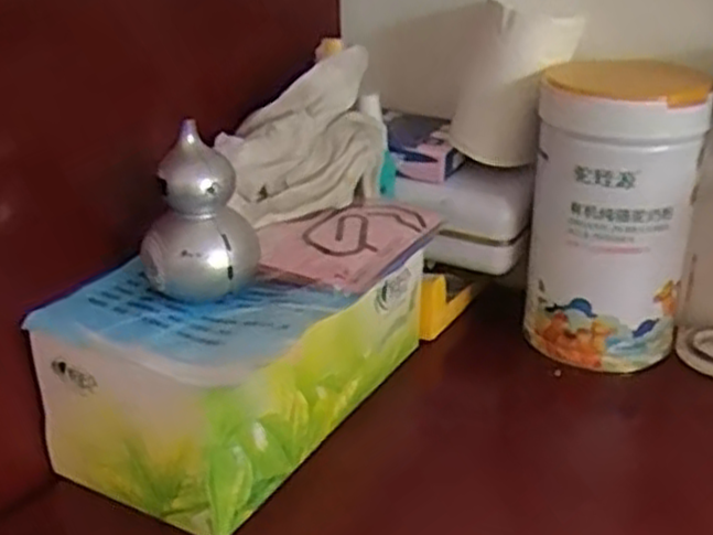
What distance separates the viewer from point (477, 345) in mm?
668

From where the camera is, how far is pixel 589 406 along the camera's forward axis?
634 mm

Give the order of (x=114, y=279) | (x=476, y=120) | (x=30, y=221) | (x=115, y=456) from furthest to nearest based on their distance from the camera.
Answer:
(x=476, y=120) > (x=30, y=221) > (x=114, y=279) > (x=115, y=456)

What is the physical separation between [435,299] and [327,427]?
0.537 ft

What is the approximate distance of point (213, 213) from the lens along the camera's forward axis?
0.467m

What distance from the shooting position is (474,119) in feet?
2.060

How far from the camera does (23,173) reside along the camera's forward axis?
0.493 meters

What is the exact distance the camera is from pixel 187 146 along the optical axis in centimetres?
46.3

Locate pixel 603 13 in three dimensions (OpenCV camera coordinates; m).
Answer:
(0.291, -0.299, 1.005)

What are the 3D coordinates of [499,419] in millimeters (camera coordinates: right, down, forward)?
(109, 115, 639)

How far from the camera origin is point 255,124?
0.583 meters

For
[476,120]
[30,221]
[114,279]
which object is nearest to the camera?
[114,279]

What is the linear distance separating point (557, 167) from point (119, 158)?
0.283m

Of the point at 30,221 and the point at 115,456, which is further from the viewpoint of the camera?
the point at 30,221

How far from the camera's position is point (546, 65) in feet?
1.954

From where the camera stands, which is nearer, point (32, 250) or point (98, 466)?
point (98, 466)

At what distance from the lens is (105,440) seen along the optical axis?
0.440m

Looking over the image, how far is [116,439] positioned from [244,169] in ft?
0.643

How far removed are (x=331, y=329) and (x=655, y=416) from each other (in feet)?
0.932

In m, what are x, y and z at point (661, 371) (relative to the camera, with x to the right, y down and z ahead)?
(0.227, 0.077, 0.624)

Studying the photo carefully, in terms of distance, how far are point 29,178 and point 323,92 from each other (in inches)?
7.96

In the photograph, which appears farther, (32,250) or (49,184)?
(32,250)

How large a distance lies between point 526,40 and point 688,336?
9.83 inches
